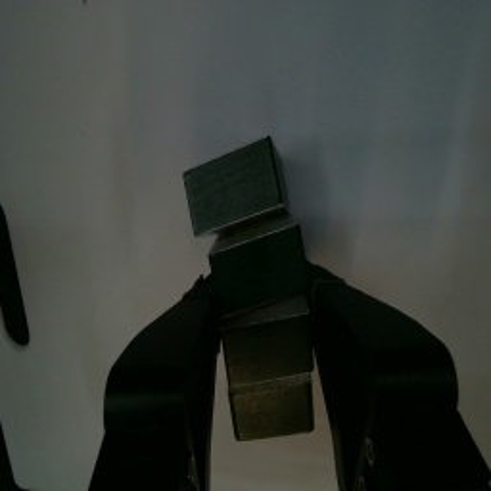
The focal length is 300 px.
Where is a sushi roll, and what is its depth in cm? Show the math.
Position in the image: (240, 192)
Endpoints: (189, 205), (279, 170)
Size in pixels = sqrt((279 - 189)**2 + (205 - 170)**2) = 97 px
Physical size ~ 3.5 cm
Depth = focal length * physical size / size in pixels = 300 * 3.5 / 97 = 10.8 cm
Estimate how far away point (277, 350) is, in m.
0.106
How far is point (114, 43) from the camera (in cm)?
15.9
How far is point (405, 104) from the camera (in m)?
0.133
